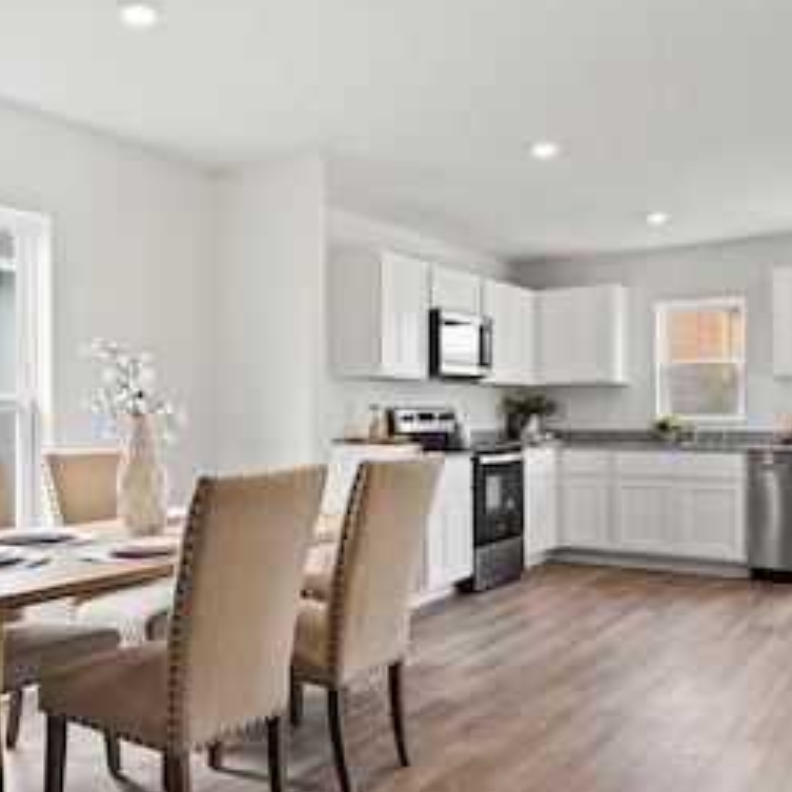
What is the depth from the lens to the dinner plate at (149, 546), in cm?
271.8
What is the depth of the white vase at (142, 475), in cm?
304.5
